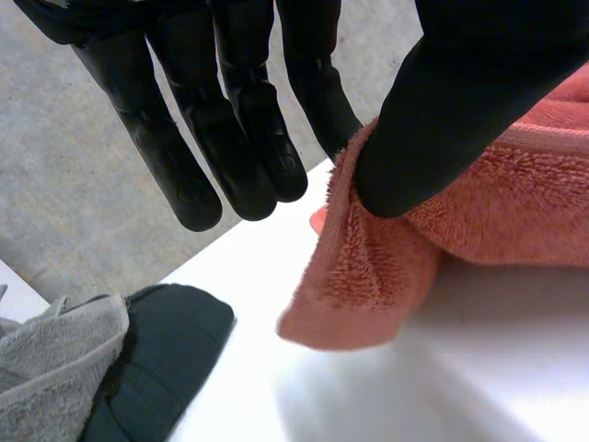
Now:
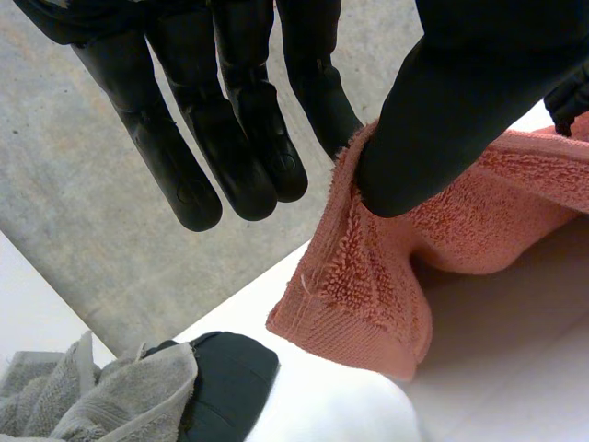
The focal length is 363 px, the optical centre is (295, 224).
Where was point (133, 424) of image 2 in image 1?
[19, 392]
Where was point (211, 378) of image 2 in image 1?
[148, 336]
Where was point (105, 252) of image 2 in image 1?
[48, 206]
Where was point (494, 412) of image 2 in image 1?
[494, 362]
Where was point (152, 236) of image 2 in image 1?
[102, 186]
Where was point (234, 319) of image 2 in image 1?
[196, 276]
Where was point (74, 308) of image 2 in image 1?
[15, 269]
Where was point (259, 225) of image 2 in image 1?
hidden
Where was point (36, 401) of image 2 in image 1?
out of view
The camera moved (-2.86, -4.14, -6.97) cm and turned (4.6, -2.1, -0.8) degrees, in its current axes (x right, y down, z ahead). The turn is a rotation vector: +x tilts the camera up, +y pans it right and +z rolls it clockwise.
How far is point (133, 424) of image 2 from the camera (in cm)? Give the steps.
Same point in image 1: (19, 392)
Lens distortion: small
Without the rotation = (19, 392) rotated by (-4.6, 2.1, 0.8) degrees = (26, 420)
Shift in x = 26 - 133 = -107 px
Pixels from centre = 26 - 295 = -269 px
Depth = (focal length * move right - pixels from centre * move ahead) / shift = (363 * (-2.86) - (-269) * (-6.97)) / (-107) = (-1038.18 - 1874.93) / (-107) = -2913.11 / (-107) = 27.2 cm
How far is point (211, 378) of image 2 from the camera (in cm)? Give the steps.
Same point in image 1: (148, 336)
Lens distortion: small
Without the rotation = (148, 336) rotated by (-4.6, 2.1, 0.8) degrees = (158, 365)
Shift in x = 158 - 211 = -53 px
Pixels from centre = 158 - 295 = -137 px
Depth = (focal length * move right - pixels from centre * move ahead) / shift = (363 * (-2.86) - (-137) * (-6.97)) / (-53) = (-1038.18 - 954.89) / (-53) = -1993.07 / (-53) = 37.6 cm
